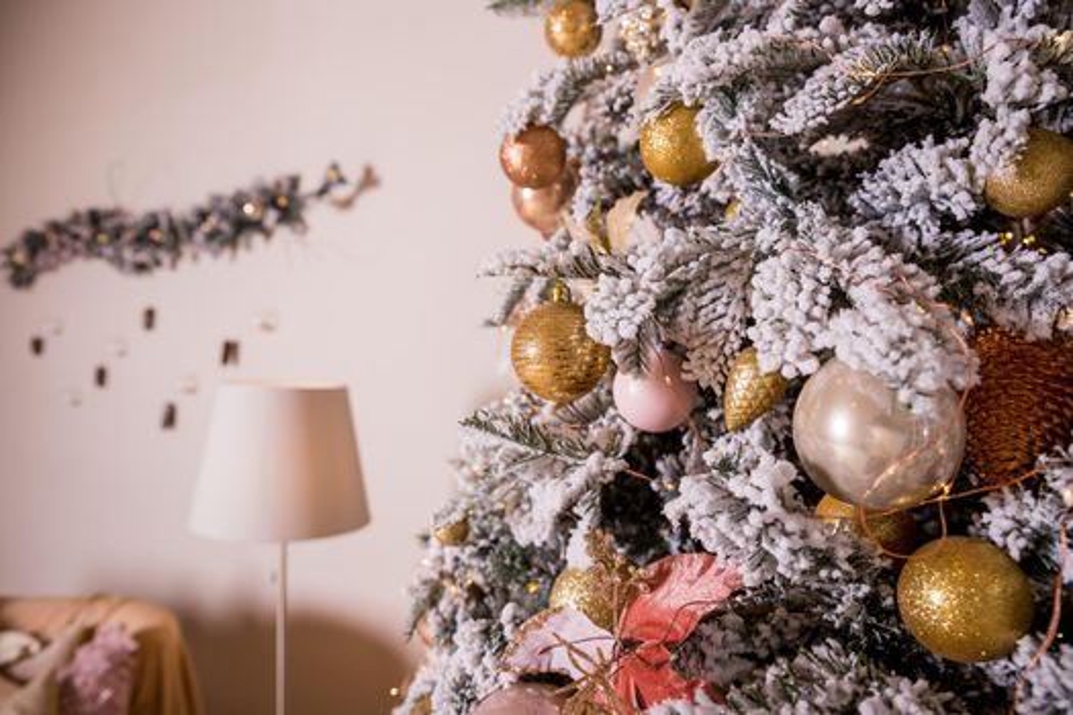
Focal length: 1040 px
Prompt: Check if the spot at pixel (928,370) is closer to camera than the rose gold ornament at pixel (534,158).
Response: Yes.

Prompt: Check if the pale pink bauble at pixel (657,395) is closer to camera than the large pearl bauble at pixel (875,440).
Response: No.

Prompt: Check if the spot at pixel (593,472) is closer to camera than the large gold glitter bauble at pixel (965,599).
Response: No.

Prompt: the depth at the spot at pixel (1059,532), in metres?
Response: 0.634 metres.

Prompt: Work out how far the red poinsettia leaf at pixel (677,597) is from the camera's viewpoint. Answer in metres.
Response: 0.695 metres.

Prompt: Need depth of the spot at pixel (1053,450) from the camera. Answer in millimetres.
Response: 661 millimetres.

